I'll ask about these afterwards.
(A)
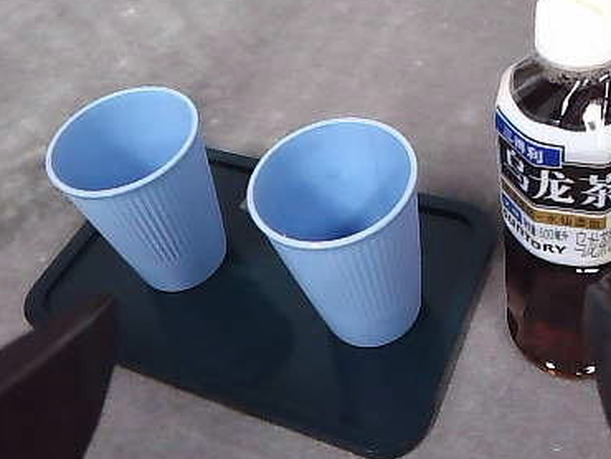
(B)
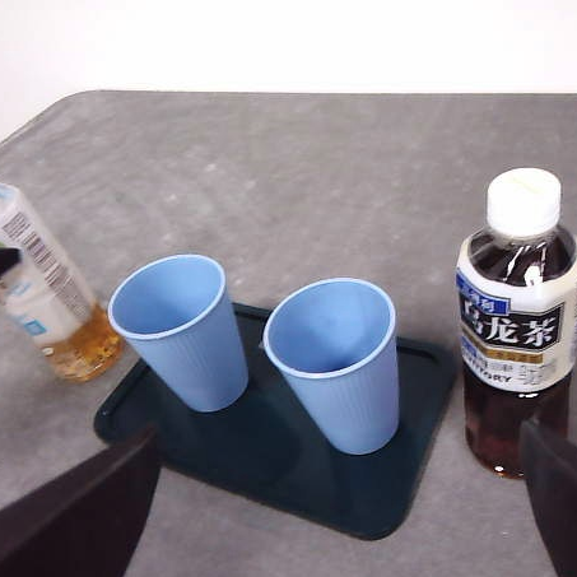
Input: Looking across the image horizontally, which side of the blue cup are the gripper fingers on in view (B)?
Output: right
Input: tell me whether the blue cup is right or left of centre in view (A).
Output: left
